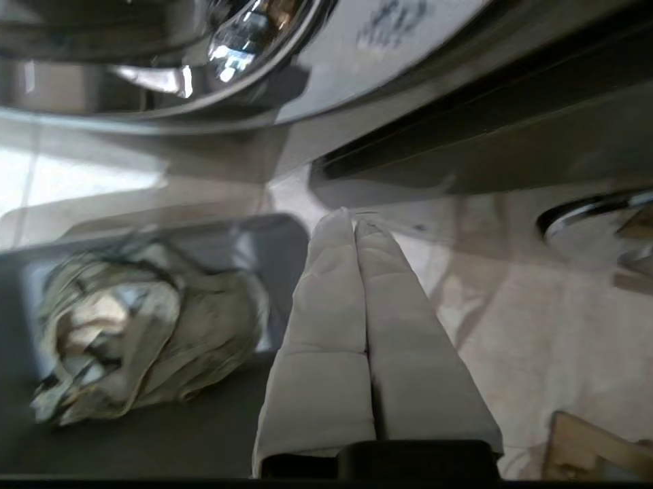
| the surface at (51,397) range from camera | 59 centimeters |
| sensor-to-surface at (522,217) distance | 43 centimeters |
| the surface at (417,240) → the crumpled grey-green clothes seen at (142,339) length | 50 centimeters |
